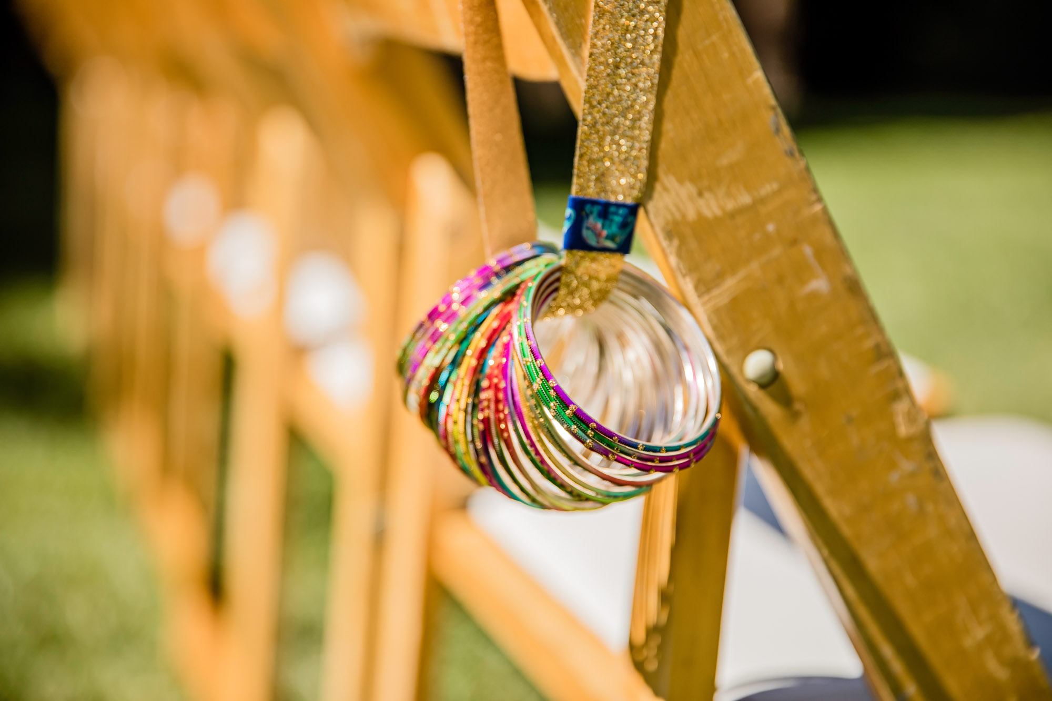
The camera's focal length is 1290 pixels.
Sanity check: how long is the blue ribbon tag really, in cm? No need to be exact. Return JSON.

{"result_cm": 2}

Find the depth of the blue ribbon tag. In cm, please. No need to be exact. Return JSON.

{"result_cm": 42}

